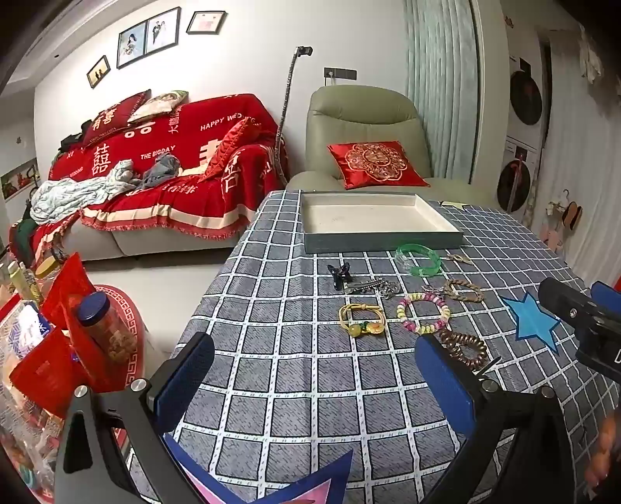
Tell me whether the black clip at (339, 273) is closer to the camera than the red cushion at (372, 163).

yes

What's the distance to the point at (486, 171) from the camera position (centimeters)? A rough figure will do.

113 centimeters

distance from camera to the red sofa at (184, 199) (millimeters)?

993 millimeters

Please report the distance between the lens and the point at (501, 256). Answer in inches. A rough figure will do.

15 inches

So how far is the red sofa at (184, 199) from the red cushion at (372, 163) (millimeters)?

911 millimeters

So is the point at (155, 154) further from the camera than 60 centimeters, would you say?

yes

